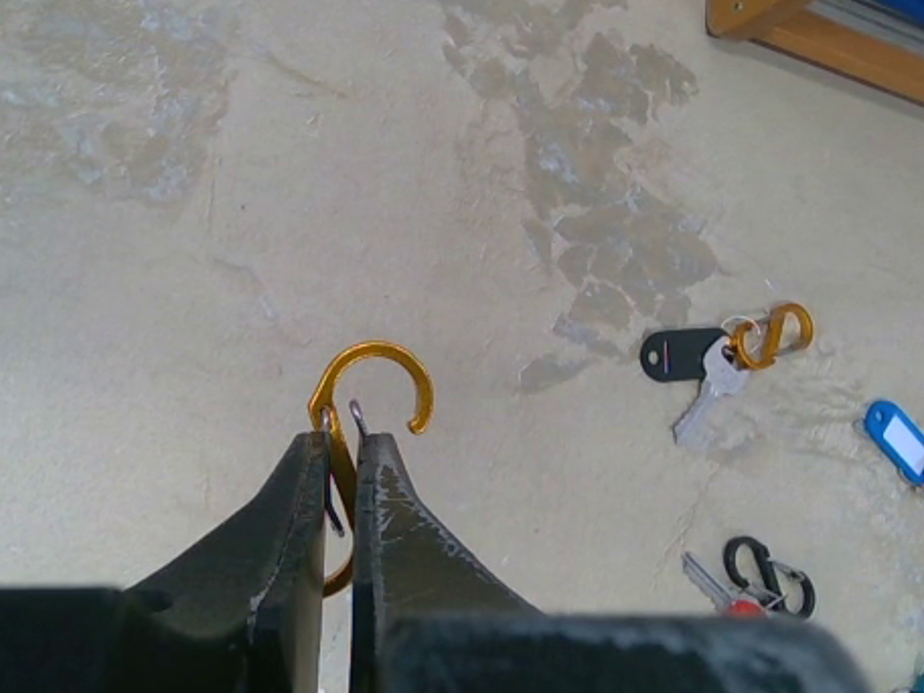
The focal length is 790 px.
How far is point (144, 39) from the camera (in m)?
0.285
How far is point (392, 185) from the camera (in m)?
0.310
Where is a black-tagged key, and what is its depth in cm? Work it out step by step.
Location: (671, 353)
Edges: (681, 328), (684, 379)
Size in the image = √((684 - 681)² + (379 - 328)²) = 51 px
Actual size ≈ 2.2 cm
Distance from the camera = focal length × actual size / size in the image = 790 × 2.2 / 51 = 34.1 cm
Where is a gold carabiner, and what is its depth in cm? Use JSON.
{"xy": [771, 351], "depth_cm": 35.4}
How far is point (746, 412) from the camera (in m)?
0.353
